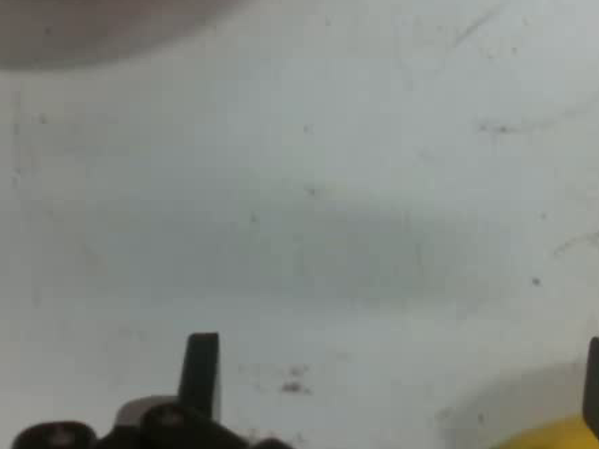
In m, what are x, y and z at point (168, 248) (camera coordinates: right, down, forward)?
(-0.045, 0.008, 0.283)

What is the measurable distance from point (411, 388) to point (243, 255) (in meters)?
0.072

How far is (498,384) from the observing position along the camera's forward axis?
0.276m

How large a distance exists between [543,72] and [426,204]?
61 mm

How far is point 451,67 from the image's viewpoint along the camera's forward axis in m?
0.288

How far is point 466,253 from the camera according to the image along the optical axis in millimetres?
281

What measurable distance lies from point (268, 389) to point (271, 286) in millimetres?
35

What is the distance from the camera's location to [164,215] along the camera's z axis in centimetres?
28.5

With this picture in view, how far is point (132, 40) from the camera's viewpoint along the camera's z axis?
29.2cm

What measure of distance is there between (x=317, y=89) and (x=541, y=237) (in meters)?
0.091

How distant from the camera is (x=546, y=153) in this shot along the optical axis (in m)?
0.284

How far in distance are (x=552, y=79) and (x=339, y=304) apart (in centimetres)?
10.6

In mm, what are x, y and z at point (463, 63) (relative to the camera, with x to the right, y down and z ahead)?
(57, -56, 288)

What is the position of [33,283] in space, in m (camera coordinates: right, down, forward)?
(-0.092, 0.021, 0.283)

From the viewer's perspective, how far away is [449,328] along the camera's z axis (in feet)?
0.911

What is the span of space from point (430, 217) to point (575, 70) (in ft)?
0.232

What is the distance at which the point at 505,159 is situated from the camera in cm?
28.4

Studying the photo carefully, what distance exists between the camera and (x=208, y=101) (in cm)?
28.9
